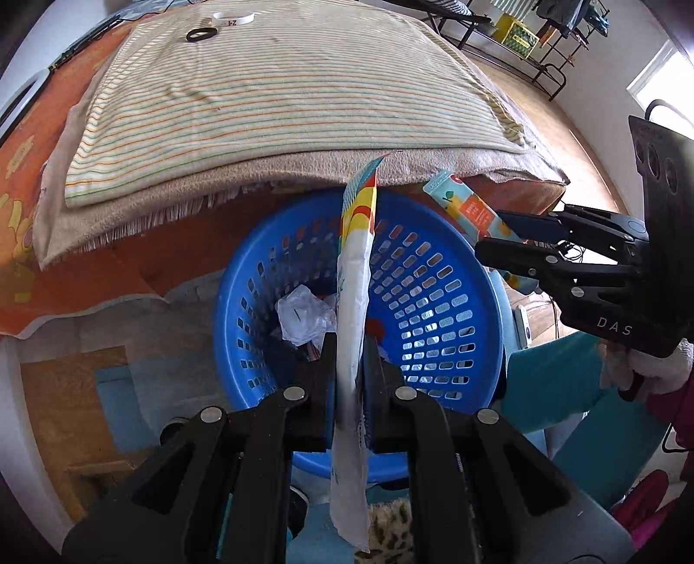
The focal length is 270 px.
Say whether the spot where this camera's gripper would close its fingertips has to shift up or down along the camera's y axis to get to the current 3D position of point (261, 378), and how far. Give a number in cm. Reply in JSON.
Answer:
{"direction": "down", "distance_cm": 7.4}

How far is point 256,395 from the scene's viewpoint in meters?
0.189

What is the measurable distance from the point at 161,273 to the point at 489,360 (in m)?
0.326

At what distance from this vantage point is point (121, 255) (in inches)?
6.37

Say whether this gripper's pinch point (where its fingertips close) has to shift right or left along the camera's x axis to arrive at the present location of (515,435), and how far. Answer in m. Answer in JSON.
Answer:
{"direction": "right", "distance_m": 0.046}

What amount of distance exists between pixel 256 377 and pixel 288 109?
234 mm

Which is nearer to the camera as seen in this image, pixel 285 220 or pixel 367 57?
pixel 285 220

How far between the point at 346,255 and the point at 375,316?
1.084 ft

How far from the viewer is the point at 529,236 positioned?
0.153 metres

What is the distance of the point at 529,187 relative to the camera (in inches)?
11.03

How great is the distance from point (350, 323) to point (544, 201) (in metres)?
0.404

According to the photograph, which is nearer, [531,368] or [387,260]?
[387,260]

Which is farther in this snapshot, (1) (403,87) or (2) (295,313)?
(2) (295,313)

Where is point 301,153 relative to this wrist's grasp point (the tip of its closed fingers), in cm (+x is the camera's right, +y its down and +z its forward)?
(-3.0, -11.3, 3.0)

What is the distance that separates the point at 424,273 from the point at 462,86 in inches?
10.44

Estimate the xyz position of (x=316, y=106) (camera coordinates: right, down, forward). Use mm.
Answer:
(-25, -133, 182)

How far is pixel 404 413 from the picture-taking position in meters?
0.070

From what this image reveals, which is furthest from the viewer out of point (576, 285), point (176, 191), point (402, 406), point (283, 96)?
point (283, 96)

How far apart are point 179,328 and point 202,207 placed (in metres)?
0.315

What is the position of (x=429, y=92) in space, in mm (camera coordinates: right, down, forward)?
(91, -202, 239)

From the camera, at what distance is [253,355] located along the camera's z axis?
25.7 cm

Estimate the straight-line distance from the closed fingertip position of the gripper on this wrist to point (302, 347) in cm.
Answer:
26.6

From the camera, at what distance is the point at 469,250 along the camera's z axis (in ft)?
0.789

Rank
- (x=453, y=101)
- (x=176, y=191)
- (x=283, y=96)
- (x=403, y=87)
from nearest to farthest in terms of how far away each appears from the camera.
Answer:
(x=176, y=191)
(x=283, y=96)
(x=403, y=87)
(x=453, y=101)

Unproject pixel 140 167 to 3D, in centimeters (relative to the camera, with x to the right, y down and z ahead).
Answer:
(-13.3, -6.8, 12.2)

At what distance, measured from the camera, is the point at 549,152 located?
32.8 cm

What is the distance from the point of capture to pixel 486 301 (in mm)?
234
